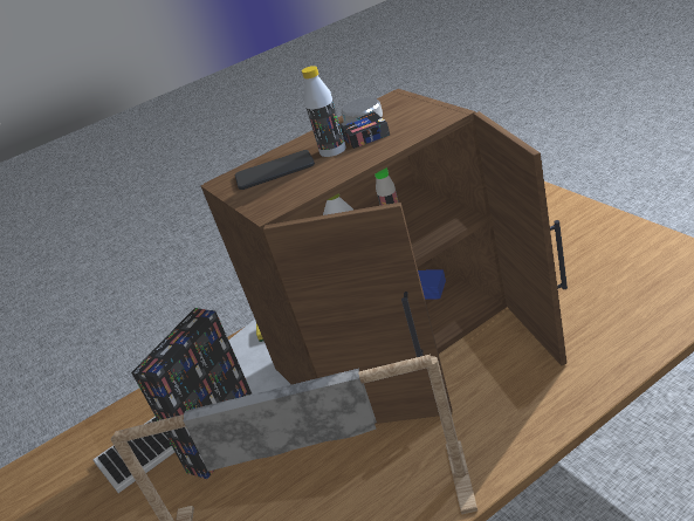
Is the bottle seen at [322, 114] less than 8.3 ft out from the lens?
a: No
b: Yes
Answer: b
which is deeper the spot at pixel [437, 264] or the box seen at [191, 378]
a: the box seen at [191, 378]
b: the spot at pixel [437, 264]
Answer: b
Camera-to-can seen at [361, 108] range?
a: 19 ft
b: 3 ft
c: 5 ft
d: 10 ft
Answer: c
